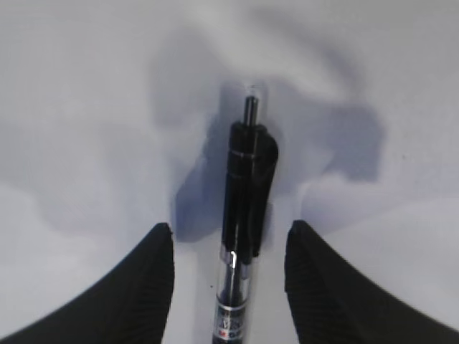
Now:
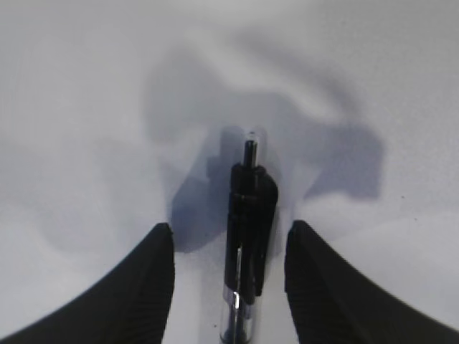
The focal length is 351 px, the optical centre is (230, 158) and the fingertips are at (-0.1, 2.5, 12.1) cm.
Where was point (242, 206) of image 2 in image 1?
[241, 165]
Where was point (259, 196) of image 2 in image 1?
[259, 154]
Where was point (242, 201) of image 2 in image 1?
[241, 159]
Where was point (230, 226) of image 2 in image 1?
[228, 184]
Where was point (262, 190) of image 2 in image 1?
[261, 147]
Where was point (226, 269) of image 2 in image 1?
[223, 227]
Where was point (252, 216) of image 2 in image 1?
[251, 175]
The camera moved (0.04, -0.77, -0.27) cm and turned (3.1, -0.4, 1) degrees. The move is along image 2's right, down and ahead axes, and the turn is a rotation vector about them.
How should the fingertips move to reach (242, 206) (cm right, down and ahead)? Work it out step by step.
In image 1: (241, 165)
Lens distortion: small
Without the rotation = (241, 165) rotated by (-3.1, 0.4, -1) degrees = (244, 184)
Disparity in y = 184 - 206 = -22 px
Pixels from centre = 184 - 158 = 26 px
Depth = (focal length × move down - pixels from centre × move ahead) / disparity = (351 × (-0.77) - 26 × (-0.27)) / (-22) = (-270.27 - (-7.02)) / (-22) = -263.25 / (-22) = 12.0 cm
Right of the camera = (x - centre x) × depth / focal length = (242 - 230) × 12.0 / 351 = 0.4 cm
Down from the camera = (y - centre y) × depth / focal length = (206 - 158) × 12.0 / 351 = 1.6 cm
Offset = (right, down, depth) - fingertips = (0.4, 1.6, 12.0) - (-0.1, 2.5, 12.1) = (0.5, -0.9, -0.1) cm
Between the fingers? yes
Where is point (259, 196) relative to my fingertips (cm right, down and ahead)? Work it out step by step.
In image 1: (259, 154)
Lens distortion: small
Without the rotation = (259, 154) rotated by (-3.1, 0.4, -1) degrees = (262, 172)
Disparity in y = 172 - 196 = -24 px
Pixels from centre = 172 - 158 = 14 px
Depth = (focal length × move down - pixels from centre × move ahead) / disparity = (351 × (-0.77) - 14 × (-0.27)) / (-24) = (-270.27 - (-3.78)) / (-24) = -266.49 / (-24) = 11.1 cm
Right of the camera = (x - centre x) × depth / focal length = (259 - 230) × 11.1 / 351 = 0.9 cm
Down from the camera = (y - centre y) × depth / focal length = (196 - 158) × 11.1 / 351 = 1.2 cm
Offset = (right, down, depth) - fingertips = (0.9, 1.2, 11.1) - (-0.1, 2.5, 12.1) = (1.0, -1.3, -1.0) cm
Between the fingers? maybe
